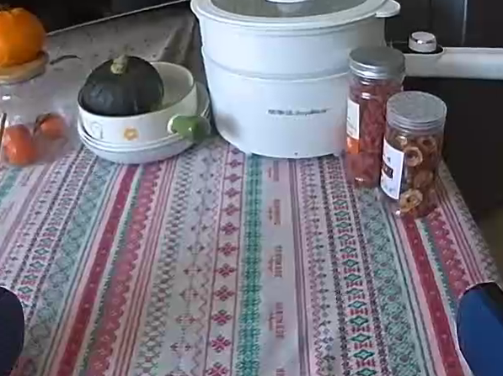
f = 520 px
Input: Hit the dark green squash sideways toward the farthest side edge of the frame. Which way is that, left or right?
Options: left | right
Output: right
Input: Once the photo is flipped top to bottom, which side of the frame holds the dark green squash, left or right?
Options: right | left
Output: left
